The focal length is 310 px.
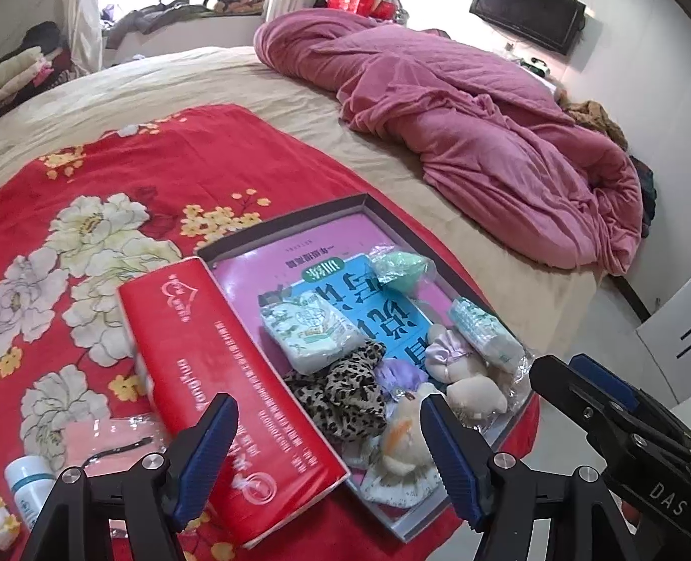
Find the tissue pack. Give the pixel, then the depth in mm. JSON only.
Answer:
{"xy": [310, 332], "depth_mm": 227}

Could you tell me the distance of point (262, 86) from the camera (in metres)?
0.749

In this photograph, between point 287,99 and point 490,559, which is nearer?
point 490,559

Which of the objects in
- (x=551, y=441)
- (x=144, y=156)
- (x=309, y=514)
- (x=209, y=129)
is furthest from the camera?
(x=551, y=441)

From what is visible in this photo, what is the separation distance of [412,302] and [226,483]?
0.252 metres

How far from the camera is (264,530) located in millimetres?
105

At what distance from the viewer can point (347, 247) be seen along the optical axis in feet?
1.150

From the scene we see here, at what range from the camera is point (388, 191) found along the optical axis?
472 mm

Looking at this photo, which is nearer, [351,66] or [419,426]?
[419,426]

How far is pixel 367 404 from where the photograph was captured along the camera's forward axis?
0.588 feet

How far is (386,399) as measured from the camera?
0.209 meters

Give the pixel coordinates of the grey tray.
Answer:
(287, 213)

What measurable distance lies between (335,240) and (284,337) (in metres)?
0.161

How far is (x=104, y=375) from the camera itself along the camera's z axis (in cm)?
19.4

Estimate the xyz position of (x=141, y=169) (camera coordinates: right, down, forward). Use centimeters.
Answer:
(-31.1, -18.4, 38.5)

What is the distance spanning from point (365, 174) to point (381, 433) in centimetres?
41.1

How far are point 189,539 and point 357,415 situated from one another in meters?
0.155

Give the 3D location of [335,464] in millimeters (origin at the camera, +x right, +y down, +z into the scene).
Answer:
(-5, 94, 140)

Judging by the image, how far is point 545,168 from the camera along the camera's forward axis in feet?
1.525
